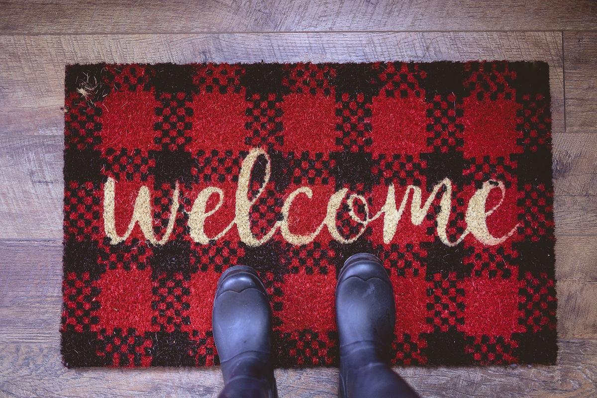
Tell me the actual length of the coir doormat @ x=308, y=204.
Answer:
75.0 cm
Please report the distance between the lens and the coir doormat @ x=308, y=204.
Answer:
65.1 cm
